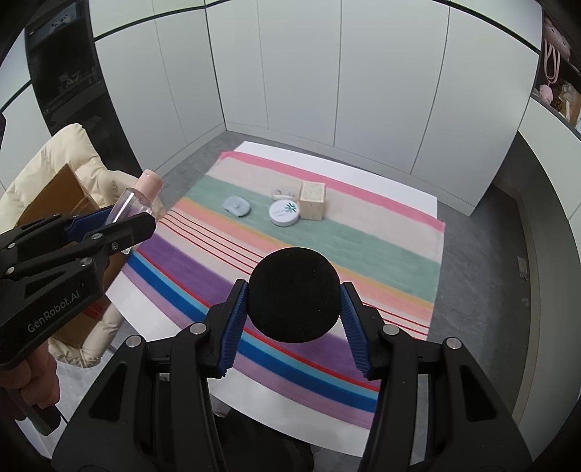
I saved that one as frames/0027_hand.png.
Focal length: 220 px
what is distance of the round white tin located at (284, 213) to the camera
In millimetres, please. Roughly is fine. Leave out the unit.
408
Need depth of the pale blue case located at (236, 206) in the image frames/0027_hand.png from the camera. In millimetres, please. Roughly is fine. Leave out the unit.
429
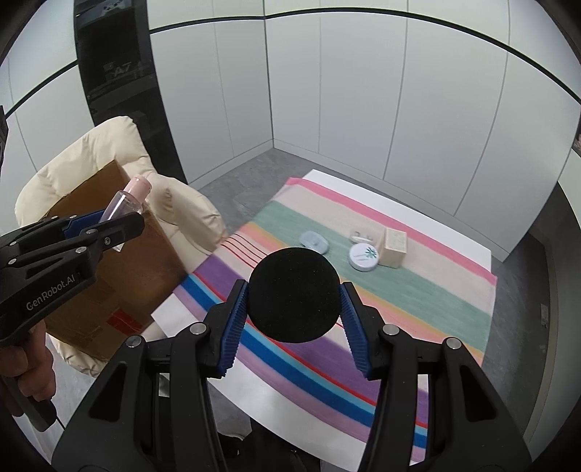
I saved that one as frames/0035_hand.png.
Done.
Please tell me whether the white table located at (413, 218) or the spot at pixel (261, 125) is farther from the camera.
spot at pixel (261, 125)
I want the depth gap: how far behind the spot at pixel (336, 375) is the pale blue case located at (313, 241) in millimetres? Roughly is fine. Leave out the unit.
155
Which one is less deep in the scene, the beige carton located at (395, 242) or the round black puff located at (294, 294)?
round black puff
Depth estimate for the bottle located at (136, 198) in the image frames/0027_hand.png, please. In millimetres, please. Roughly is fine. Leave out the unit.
126
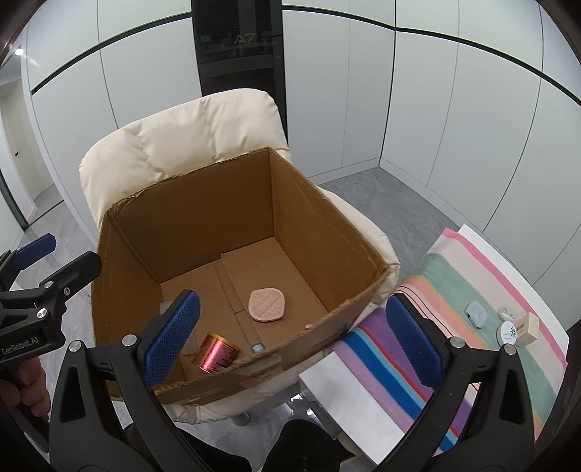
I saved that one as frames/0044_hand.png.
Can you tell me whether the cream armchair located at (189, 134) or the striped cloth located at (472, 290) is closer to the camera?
striped cloth
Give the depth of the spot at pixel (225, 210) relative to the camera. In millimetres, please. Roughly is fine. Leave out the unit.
385
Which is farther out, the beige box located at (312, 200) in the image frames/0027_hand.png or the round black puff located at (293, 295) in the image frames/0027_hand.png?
beige box
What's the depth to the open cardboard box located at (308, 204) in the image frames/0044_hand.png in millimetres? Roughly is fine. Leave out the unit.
307
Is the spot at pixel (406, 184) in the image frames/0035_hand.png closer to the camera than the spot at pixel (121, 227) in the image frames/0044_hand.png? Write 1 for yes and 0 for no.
0
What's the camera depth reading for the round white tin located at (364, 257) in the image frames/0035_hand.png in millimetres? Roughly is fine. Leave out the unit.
385
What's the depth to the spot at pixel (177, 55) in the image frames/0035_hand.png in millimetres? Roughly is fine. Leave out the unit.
754
